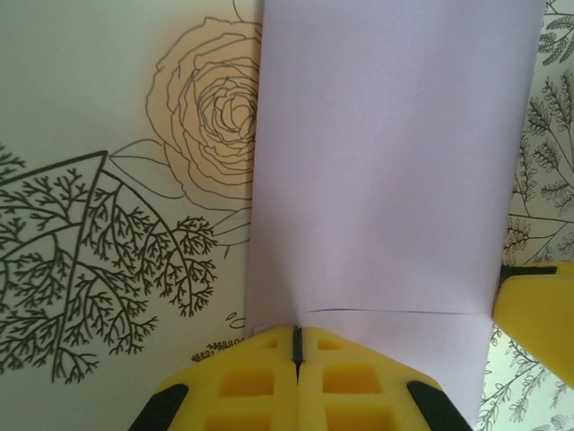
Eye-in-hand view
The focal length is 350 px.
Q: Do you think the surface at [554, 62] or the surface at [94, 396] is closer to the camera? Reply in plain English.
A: Between the surface at [94, 396] and the surface at [554, 62], the nearer to the camera turns out to be the surface at [94, 396].
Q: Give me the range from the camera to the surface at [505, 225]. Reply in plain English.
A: The depth of the surface at [505, 225] is 0.124 metres.
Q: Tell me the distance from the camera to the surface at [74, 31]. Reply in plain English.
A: Looking through the camera, the surface at [74, 31] is about 0.062 metres away.
